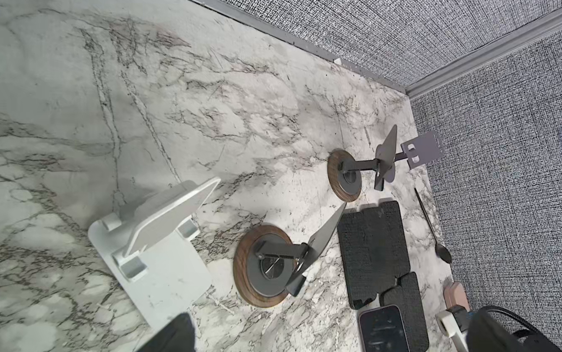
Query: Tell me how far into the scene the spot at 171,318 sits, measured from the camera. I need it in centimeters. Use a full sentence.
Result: The distance between the lens and the spot at 171,318 is 29.3cm.
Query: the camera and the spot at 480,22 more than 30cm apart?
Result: yes
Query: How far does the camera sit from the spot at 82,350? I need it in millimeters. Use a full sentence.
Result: The distance between the lens and the spot at 82,350 is 258mm.
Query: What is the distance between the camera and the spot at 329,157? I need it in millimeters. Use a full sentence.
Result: The spot at 329,157 appears at a camera distance of 502mm.
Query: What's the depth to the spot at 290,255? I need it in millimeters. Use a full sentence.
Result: The distance between the lens and the spot at 290,255 is 317mm.
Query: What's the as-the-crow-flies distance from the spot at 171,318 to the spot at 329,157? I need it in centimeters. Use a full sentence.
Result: The spot at 171,318 and the spot at 329,157 are 32.4cm apart.
